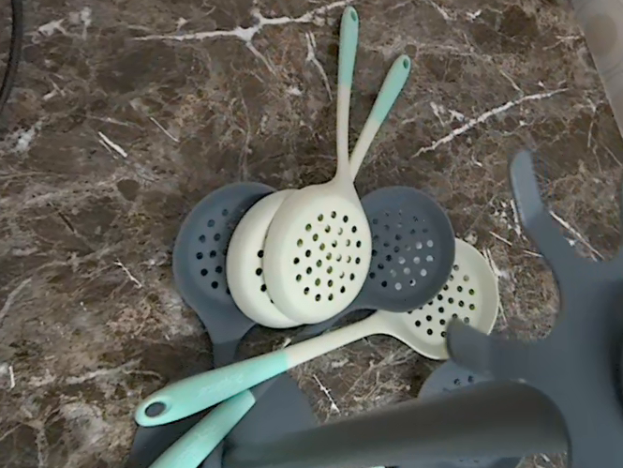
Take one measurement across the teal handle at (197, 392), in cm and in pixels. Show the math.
Real size ≈ 10.8 cm
Edges: (137, 416), (289, 357)
Size in the image = √((289 − 137)² + (416 − 357)²) = 163 px
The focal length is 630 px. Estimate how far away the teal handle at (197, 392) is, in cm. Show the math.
Distance = focal length × real size ÷ size in the image = 630 × 10.8 ÷ 163 = 41.7 cm
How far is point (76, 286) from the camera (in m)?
0.440
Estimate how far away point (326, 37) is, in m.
0.632
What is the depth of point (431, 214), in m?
0.559
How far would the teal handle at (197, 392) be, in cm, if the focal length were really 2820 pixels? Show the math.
Distance = focal length × real size ÷ size in the image = 2820 × 10.8 ÷ 163 = 186.8 cm
